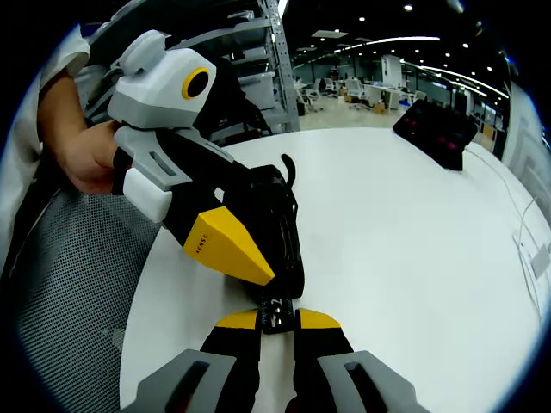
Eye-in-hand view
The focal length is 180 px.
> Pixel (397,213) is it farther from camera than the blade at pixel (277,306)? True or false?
True.
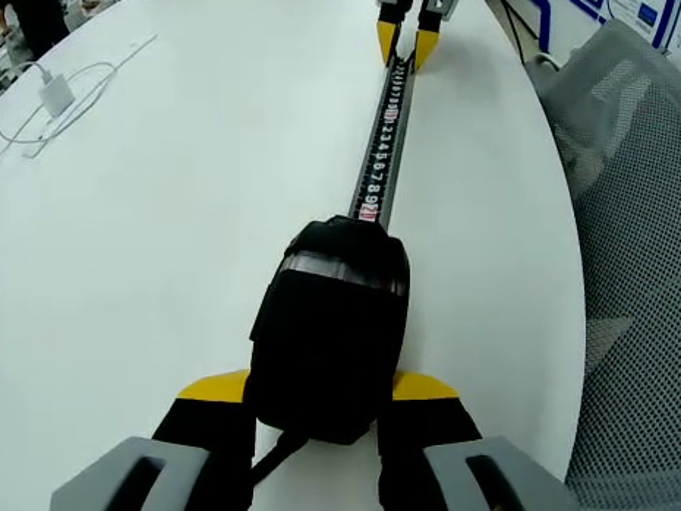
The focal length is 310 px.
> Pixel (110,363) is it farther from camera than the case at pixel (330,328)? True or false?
True.
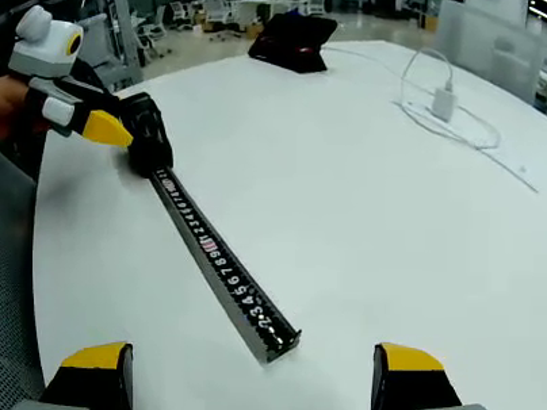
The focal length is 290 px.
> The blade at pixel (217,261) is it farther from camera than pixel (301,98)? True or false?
False.
